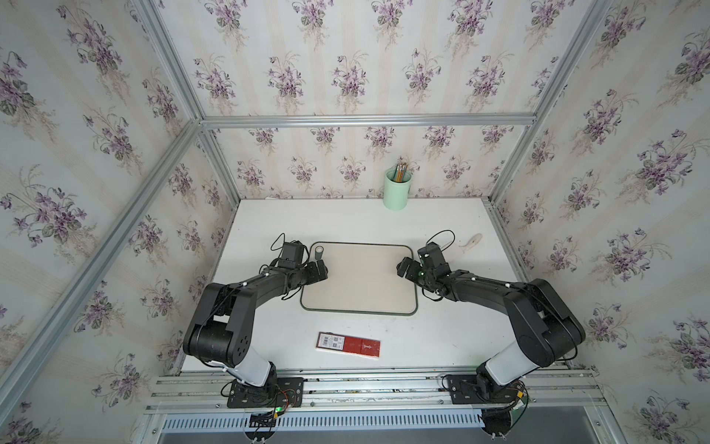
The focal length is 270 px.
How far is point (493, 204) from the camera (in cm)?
128.3
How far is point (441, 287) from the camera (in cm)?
68.9
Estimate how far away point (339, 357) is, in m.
0.810
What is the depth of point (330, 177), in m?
1.189
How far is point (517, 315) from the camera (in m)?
0.475
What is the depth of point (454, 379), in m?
0.763
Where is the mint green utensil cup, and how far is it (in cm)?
(396, 194), 114.0 cm
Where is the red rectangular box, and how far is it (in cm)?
(361, 346), 81.2 cm
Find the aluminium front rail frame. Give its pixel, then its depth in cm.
(425, 399), 73.8 cm
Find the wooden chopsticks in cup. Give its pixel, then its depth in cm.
(401, 169), 110.7 cm
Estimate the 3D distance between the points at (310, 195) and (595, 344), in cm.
112.7
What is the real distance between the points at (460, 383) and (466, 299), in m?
0.292
